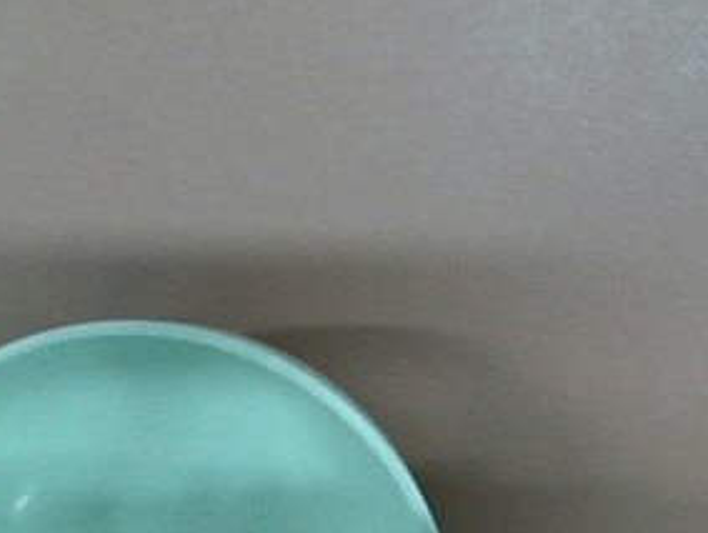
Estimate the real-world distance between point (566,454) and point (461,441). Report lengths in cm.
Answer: 2.8 centimeters
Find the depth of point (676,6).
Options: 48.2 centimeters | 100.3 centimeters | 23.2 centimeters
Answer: 23.2 centimeters
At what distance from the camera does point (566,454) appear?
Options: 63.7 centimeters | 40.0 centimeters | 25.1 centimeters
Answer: 25.1 centimeters
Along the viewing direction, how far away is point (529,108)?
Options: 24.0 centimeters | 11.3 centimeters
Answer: 24.0 centimeters
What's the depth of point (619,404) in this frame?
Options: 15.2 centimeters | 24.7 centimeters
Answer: 24.7 centimeters
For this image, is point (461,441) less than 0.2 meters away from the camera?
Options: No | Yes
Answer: No
